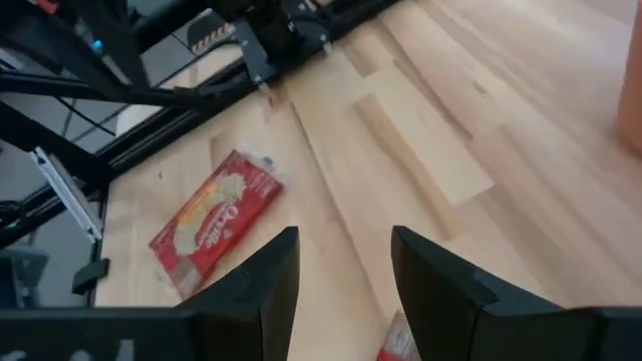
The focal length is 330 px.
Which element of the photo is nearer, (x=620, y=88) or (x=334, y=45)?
(x=620, y=88)

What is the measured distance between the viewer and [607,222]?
237 mm

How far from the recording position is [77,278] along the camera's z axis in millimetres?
428

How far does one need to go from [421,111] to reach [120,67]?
282 mm

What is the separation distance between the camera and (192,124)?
51.3cm

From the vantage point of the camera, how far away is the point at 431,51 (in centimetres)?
39.1

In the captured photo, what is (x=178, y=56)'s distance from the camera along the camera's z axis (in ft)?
2.247

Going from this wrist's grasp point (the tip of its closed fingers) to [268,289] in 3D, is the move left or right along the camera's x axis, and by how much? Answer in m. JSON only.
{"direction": "left", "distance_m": 0.020}

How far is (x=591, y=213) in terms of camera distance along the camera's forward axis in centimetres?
24.3

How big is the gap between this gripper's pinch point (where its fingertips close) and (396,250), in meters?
0.016

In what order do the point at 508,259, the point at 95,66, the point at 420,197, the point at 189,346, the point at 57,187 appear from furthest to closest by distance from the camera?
the point at 57,187 → the point at 420,197 → the point at 508,259 → the point at 95,66 → the point at 189,346

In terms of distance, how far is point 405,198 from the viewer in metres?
0.310

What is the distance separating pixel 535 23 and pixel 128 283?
1.842ft

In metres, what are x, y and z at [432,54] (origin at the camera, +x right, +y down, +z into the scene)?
(0.137, -0.153, 0.387)

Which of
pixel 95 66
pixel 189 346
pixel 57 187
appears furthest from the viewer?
pixel 57 187

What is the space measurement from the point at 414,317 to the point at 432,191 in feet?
0.757

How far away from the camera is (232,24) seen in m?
0.451

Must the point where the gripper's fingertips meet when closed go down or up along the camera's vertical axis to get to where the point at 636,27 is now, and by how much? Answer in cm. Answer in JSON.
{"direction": "up", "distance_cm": 11.4}

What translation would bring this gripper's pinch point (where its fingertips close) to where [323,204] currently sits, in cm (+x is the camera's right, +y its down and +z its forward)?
(-0.5, 0.5, 23.4)

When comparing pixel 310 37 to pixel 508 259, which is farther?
pixel 310 37

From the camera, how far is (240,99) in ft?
1.651

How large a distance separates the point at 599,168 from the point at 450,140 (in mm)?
117

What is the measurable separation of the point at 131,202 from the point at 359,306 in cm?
38.6

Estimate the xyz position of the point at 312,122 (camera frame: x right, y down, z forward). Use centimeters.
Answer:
(-0.8, -7.5, 41.2)

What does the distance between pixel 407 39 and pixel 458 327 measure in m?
0.422

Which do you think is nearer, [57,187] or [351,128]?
[351,128]

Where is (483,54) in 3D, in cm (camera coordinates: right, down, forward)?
(18.3, -14.2, 35.8)
